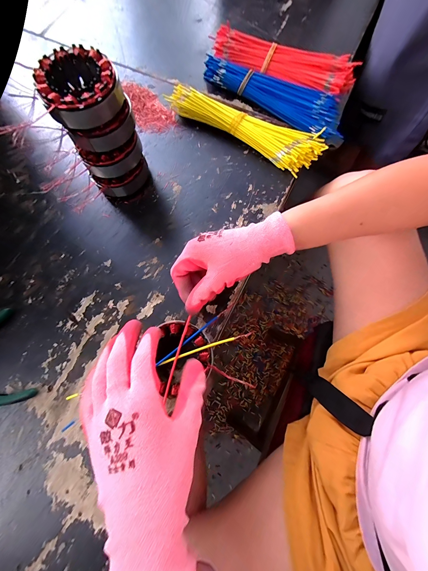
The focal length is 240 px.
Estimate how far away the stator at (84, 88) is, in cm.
27.8
